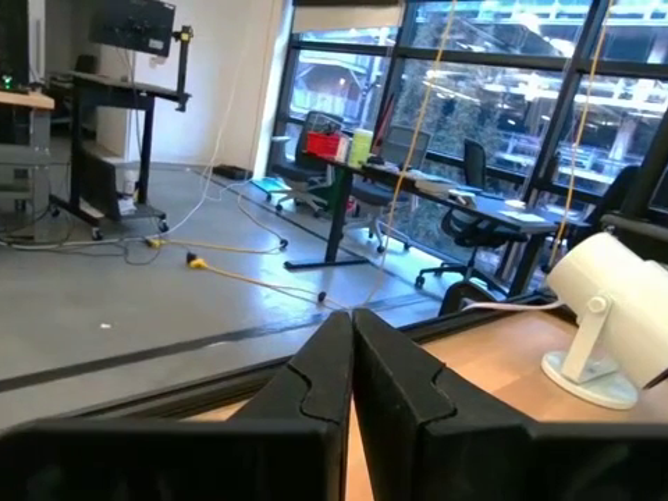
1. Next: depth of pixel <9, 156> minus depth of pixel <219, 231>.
about -0.94 m
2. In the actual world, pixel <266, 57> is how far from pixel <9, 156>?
about 3.04 m
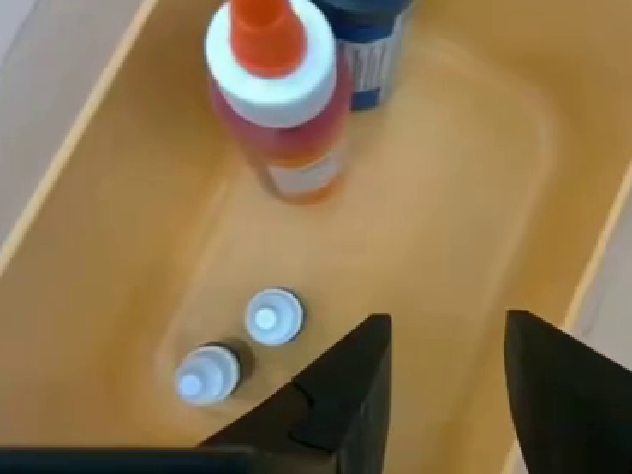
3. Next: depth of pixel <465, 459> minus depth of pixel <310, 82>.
about 0.06 m
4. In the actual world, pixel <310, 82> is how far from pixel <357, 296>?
about 0.10 m
